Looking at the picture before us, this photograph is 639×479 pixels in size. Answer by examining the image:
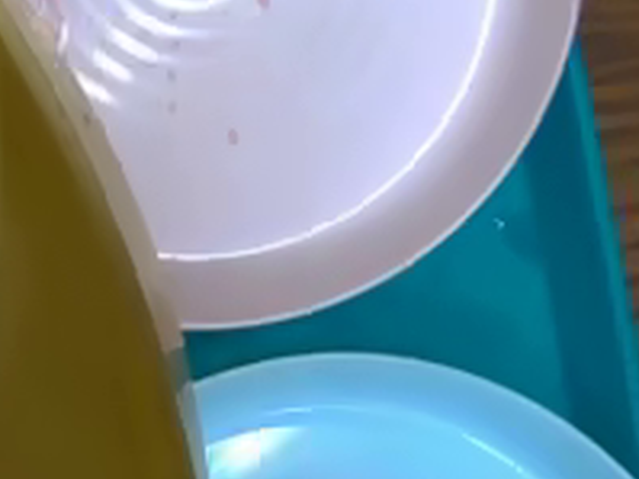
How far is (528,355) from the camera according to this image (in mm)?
277

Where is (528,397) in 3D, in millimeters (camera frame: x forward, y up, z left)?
(276, -40, -52)

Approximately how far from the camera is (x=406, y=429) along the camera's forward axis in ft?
0.85

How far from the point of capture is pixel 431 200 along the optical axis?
25.4cm

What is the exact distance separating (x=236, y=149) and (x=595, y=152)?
9.2 cm

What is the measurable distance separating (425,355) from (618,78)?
0.09 meters

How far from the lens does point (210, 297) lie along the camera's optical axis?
24.8 centimetres

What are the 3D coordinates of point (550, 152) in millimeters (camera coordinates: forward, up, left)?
(277, 23, -59)

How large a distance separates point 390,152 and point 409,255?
27 millimetres

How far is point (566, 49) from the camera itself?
10.01 inches

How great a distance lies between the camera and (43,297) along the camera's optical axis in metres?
0.11

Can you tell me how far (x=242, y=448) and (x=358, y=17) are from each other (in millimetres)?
110

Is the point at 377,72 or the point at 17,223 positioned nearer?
the point at 17,223

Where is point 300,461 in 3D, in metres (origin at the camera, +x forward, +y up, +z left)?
(0.259, -0.054, 0.006)

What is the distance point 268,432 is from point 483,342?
6.1 cm

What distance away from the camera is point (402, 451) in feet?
0.86

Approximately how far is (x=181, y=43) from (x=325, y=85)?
3.8cm

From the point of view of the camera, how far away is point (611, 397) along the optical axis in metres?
0.28

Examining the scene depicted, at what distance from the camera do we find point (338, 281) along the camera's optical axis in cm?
24.8
